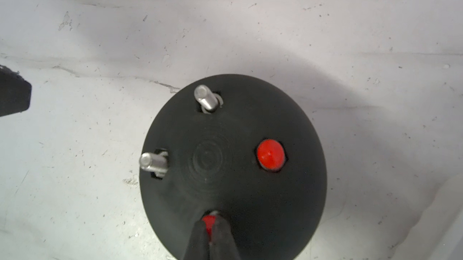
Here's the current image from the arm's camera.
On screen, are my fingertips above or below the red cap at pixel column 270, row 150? below
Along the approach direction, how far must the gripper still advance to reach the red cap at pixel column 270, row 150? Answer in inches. 0.9
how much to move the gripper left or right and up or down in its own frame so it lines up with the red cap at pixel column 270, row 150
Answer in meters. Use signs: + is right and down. (+0.027, -0.021)
